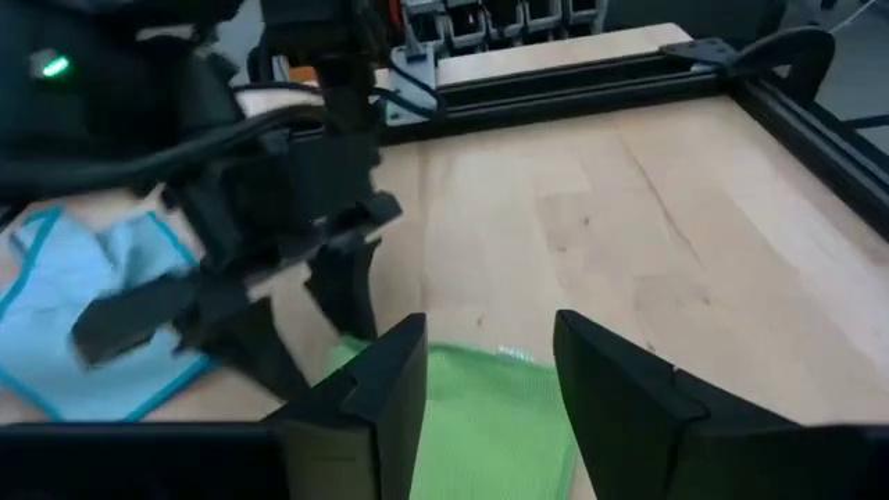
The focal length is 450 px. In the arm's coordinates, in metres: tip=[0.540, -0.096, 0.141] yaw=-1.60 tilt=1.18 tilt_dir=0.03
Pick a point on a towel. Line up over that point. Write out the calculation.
Towel: pixel (486, 418)
Going straight down, the gripper lands: below the picture
Offset right in the picture ≈ -0.010 m
Offset up in the picture ≈ 0.049 m
Picture right, in the arm's axes = (cos(yaw), sin(yaw)) = (cos(-1.60), sin(-1.60)) = (-0.029, -1.000)
Picture up, in the arm's axes = (-sin(yaw), cos(yaw)) = (1.000, -0.029)
Move = offset right × picture right + offset up × picture up = -0.010 × (-0.029, -1.000) + 0.049 × (1.000, -0.029) = (0.049, 0.009) m
Target = tip + move = (0.540, -0.096) + (0.049, 0.009) = (0.589, -0.087) m
Length of the move = √(0.049² + 0.009²) = 0.050 m
Lined up before the move (within 0.02 m)? 0.050 ≥ 0.02, so no
